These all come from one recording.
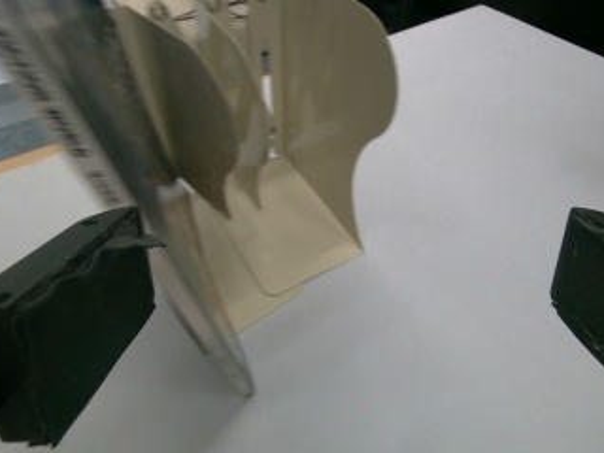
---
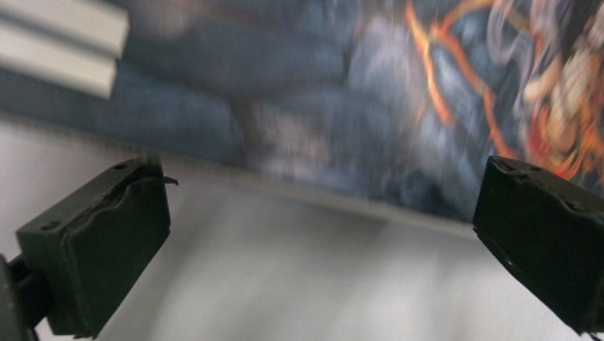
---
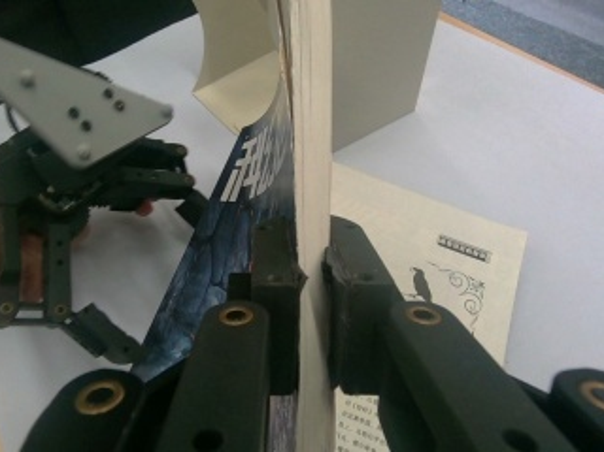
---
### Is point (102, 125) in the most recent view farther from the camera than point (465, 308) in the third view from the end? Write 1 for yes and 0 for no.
0

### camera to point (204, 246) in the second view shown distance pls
10.5 cm

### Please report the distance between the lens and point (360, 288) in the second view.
11.2 cm

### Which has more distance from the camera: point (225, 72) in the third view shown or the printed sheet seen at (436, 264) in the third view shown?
point (225, 72) in the third view shown

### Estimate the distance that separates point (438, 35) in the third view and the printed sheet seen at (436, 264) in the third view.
27.1 cm

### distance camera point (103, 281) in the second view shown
6.3 cm

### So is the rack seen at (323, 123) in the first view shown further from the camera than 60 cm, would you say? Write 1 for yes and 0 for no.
0

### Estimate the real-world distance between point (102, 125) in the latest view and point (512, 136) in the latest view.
30.7 cm

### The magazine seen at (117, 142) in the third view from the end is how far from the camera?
10.0 cm

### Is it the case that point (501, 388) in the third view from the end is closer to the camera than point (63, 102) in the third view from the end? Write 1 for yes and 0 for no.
0

